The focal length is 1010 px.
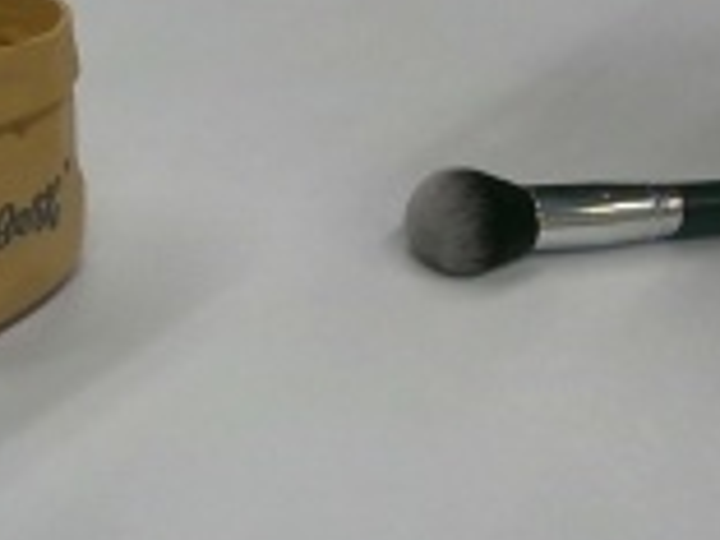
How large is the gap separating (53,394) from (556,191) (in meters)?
0.162

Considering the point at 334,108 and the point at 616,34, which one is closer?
the point at 334,108

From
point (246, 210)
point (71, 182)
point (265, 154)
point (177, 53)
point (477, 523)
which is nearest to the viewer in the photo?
point (477, 523)

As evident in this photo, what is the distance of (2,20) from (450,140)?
0.181m

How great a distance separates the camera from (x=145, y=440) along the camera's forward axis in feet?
0.754

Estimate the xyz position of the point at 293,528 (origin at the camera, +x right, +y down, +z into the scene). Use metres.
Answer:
(-0.015, 0.054, 0.212)

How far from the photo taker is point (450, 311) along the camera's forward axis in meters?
0.287

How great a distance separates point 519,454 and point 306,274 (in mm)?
90

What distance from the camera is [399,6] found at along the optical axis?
53.7 cm

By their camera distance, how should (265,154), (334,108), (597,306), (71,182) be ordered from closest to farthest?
(71,182)
(597,306)
(265,154)
(334,108)

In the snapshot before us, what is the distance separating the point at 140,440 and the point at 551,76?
294 mm

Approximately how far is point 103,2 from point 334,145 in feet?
0.680

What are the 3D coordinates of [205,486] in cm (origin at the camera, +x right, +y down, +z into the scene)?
(-3.4, 4.7, 22.0)

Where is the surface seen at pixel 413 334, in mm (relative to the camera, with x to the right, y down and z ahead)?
(14, 17, 277)

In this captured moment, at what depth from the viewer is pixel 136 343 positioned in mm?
261

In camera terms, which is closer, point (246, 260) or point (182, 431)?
point (182, 431)

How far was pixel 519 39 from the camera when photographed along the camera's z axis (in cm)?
50.3

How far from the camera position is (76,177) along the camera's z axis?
0.888 ft

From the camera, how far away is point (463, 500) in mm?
224

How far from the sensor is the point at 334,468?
229 millimetres

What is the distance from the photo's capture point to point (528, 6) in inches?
21.68

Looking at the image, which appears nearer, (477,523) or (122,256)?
(477,523)

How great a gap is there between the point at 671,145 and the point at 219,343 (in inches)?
8.67
